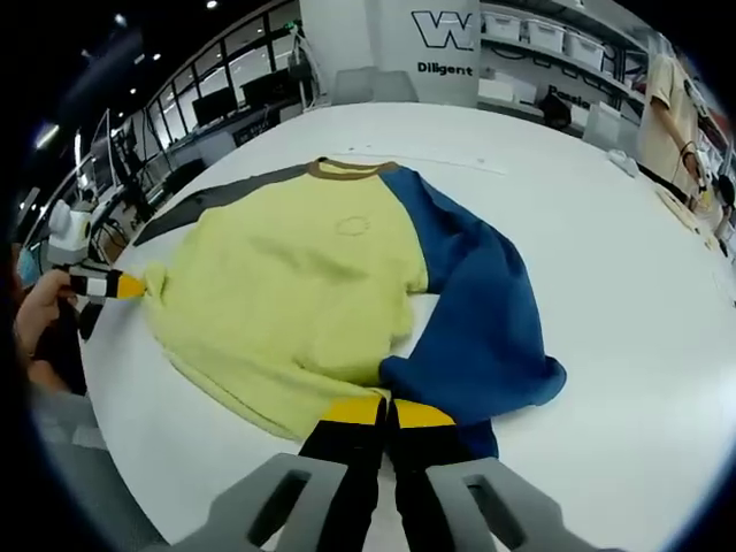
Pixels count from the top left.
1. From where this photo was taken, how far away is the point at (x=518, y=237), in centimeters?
The camera is 21.2 cm from the point at (x=518, y=237).
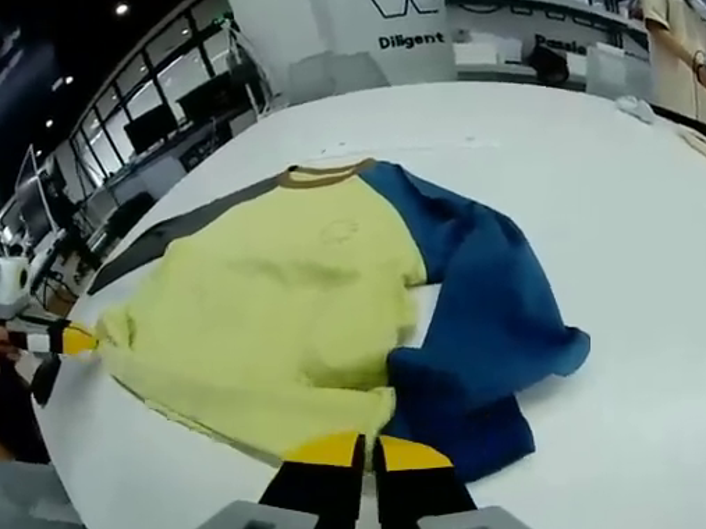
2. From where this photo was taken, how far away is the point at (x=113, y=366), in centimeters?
The camera is 20.9 cm from the point at (x=113, y=366).
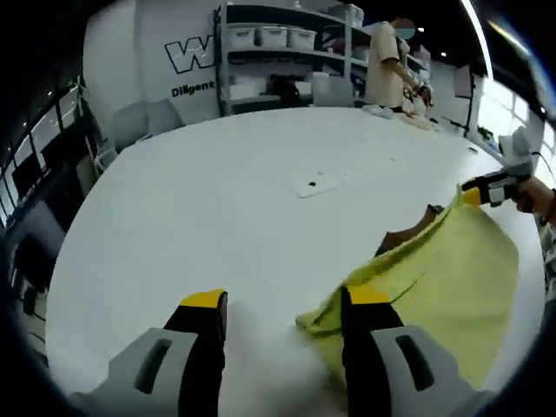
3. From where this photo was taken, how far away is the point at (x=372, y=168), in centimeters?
The camera is 30.0 cm from the point at (x=372, y=168).
